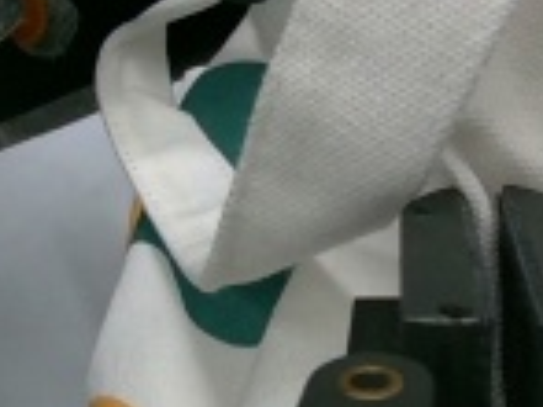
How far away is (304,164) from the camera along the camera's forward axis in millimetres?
104

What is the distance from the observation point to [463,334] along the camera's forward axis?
0.076 metres

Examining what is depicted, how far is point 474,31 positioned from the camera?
0.091 metres

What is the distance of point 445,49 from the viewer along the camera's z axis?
91 mm

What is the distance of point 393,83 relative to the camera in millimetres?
94

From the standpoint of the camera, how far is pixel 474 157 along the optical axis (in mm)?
118

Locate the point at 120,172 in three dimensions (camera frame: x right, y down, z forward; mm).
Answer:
(-70, -15, 403)

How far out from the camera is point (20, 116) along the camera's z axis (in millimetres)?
1439

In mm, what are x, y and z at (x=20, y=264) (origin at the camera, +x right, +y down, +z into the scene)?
(-105, 26, 368)

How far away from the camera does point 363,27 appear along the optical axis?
0.307ft

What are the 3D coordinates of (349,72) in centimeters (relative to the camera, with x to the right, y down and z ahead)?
(1.0, -1.6, 9.6)

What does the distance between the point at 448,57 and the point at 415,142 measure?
1.1 cm

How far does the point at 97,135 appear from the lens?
427 millimetres
